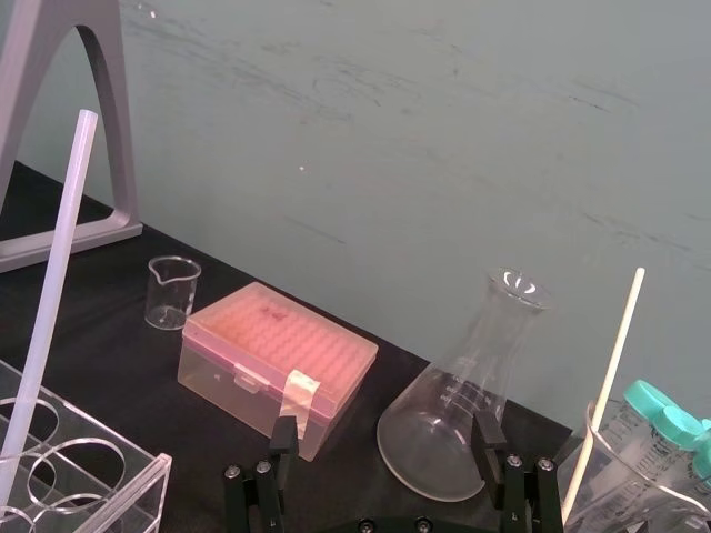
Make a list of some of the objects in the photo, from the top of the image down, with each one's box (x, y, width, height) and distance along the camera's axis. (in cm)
1. gray plastic stand: [0, 0, 142, 272]; 29.6 cm
2. white plastic tube: [0, 110, 98, 396]; 18.6 cm
3. small glass beaker: [144, 255, 57, 76]; 33.4 cm
4. glass erlenmeyer flask: [378, 269, 171, 233]; 28.6 cm
5. pink pipette tip box: [178, 282, 200, 179]; 28.0 cm
6. small glass beaker: [557, 402, 154, 131]; 25.5 cm

